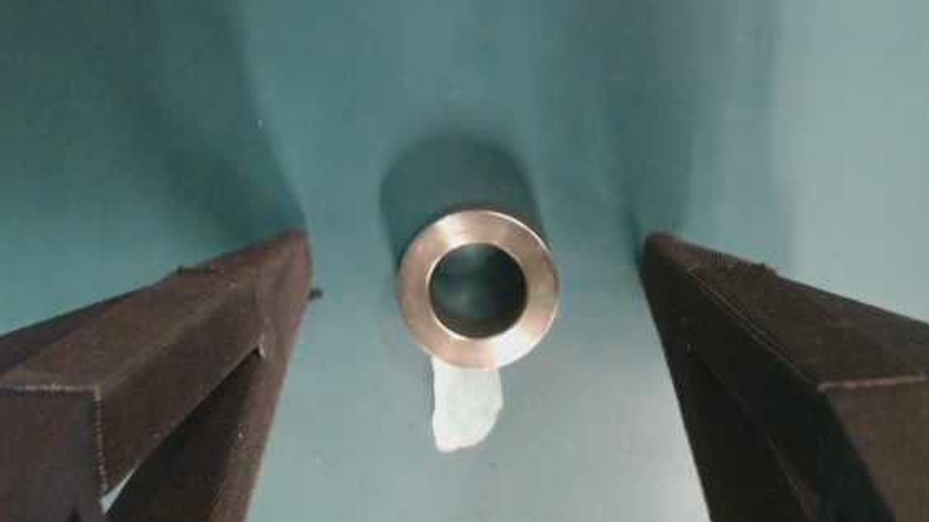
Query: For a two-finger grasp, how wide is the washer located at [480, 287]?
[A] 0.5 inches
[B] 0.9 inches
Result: [B] 0.9 inches
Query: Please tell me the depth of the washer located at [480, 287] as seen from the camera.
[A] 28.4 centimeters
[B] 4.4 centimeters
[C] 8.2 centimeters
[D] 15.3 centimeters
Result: [D] 15.3 centimeters
